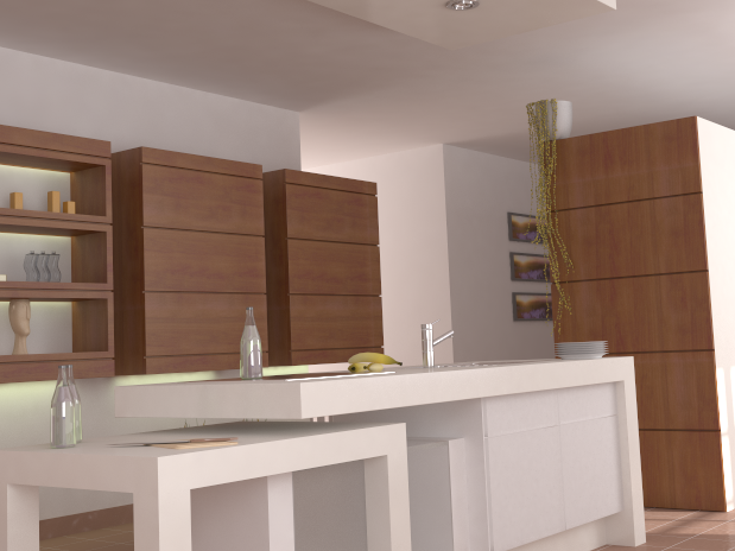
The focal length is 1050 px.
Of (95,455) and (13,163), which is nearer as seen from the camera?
(95,455)

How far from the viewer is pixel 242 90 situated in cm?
648

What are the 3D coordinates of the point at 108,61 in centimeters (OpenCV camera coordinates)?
(-141, -117, 572)

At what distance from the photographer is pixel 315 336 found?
6.53 meters

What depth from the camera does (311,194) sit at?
21.7 feet

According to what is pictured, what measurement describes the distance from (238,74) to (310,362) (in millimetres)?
1792

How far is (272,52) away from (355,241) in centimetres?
164

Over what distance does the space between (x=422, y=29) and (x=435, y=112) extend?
2.41 meters

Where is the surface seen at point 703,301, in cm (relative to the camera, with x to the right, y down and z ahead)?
(170, 13, 531)

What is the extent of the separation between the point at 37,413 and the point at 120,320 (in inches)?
24.9

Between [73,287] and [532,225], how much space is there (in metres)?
5.21

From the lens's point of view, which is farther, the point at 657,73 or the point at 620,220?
the point at 657,73

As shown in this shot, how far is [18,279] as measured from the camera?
17.4 ft

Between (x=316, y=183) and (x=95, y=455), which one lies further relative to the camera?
(x=316, y=183)

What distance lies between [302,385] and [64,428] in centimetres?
67

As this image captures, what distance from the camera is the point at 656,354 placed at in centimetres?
546

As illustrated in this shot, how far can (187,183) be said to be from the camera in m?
5.80

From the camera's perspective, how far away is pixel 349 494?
3277 millimetres

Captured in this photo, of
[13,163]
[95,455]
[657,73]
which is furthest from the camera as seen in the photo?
[657,73]

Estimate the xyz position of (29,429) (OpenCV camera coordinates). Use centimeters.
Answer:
(-170, 77, 536)

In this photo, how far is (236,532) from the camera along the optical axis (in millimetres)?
3079

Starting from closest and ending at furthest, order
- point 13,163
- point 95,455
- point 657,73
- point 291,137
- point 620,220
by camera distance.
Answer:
point 95,455, point 13,163, point 620,220, point 657,73, point 291,137

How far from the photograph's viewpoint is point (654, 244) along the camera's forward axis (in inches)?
216
